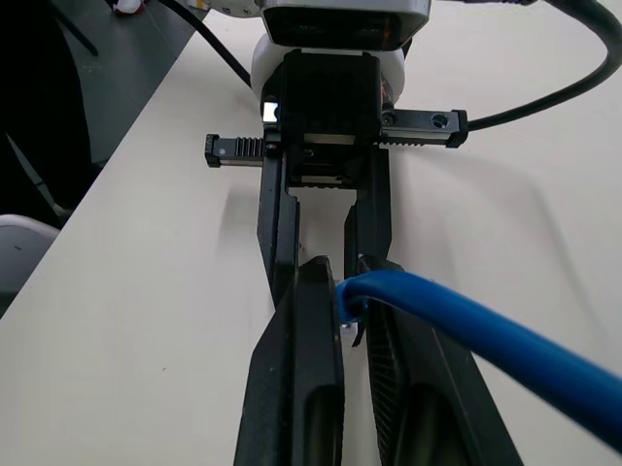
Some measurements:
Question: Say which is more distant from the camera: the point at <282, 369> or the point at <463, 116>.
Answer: Depth comparison of the point at <282, 369> and the point at <463, 116>: the farther is the point at <463, 116>.

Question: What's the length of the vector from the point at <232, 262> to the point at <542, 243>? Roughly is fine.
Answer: A straight line from the point at <232, 262> to the point at <542, 243> would be 16 cm long.

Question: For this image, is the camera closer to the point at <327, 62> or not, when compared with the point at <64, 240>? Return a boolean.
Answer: true

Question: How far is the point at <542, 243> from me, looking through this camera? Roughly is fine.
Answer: The camera sees the point at <542, 243> at a depth of 19 cm.

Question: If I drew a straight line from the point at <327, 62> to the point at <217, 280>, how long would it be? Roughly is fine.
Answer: Between the point at <327, 62> and the point at <217, 280>, the distance is 10 cm.

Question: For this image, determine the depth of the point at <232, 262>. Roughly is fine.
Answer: In this image, the depth of the point at <232, 262> is roughly 18 cm.

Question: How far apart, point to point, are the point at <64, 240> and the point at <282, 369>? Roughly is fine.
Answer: The 3D distance between the point at <64, 240> and the point at <282, 369> comes to 17 cm.

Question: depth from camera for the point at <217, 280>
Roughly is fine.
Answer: Measured from the camera, the point at <217, 280> is 18 cm away.

